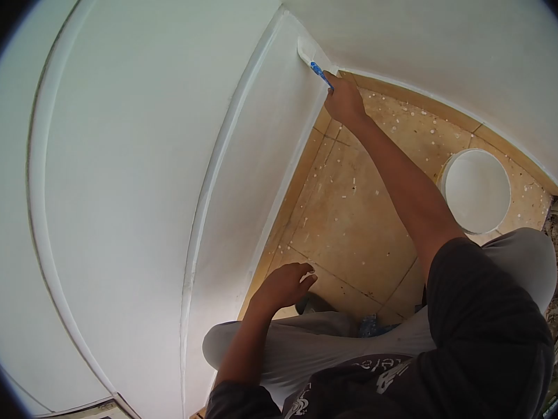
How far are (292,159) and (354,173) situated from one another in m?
0.19

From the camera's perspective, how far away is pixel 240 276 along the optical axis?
70.3cm

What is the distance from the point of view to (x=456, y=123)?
43.1cm

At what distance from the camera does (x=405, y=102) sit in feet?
1.69

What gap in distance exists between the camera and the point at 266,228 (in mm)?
686

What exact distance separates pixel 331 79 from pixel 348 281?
0.59 m

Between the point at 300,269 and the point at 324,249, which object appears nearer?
the point at 300,269

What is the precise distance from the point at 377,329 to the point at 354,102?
609mm

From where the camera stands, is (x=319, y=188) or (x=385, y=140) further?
(x=319, y=188)

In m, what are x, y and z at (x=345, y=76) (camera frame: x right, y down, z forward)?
(0.198, -0.409, 0.541)

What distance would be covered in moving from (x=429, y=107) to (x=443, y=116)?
0.05m

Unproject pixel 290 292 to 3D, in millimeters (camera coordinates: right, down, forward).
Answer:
(20, 148, 366)

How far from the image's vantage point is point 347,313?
2.120 feet

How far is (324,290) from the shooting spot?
690mm

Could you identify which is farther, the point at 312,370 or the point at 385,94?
the point at 385,94

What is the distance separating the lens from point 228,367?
0.33 meters

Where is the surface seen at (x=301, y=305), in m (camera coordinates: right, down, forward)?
(0.078, 0.337, 0.699)

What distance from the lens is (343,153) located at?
634 millimetres

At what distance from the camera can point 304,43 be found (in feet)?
1.28

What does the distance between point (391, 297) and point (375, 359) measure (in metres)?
0.38

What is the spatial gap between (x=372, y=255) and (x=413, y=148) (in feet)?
1.15
